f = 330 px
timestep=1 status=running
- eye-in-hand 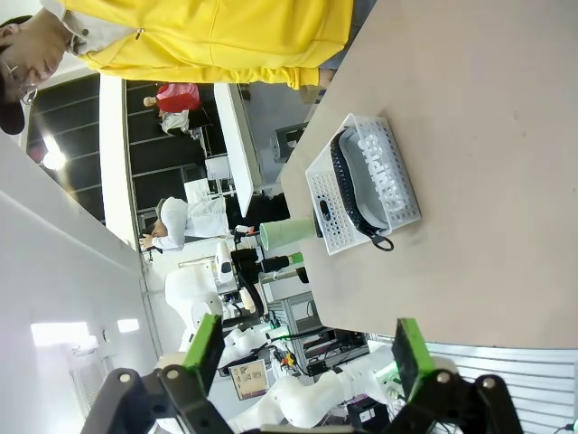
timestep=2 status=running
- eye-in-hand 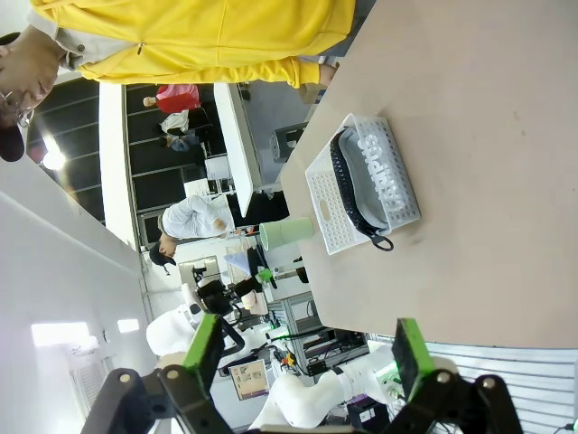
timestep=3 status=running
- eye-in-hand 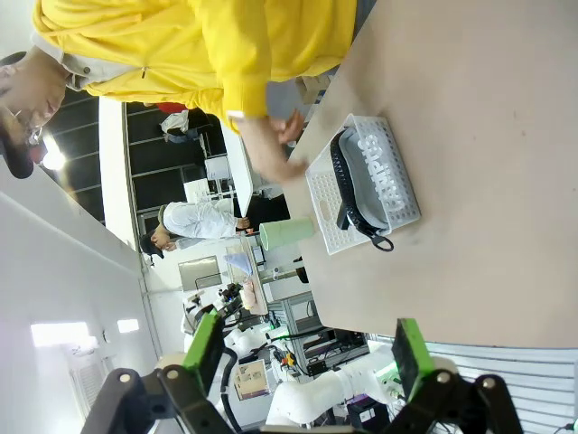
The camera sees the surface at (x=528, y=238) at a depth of 31.5 cm.
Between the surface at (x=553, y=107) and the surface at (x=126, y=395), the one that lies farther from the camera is the surface at (x=553, y=107).
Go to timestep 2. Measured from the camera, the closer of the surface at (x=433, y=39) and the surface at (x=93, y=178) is the surface at (x=433, y=39).
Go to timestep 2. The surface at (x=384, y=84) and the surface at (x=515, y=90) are 26.7 cm apart.
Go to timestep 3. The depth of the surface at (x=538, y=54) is 23.9 cm.
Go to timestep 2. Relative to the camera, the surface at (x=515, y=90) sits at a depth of 28.9 cm.
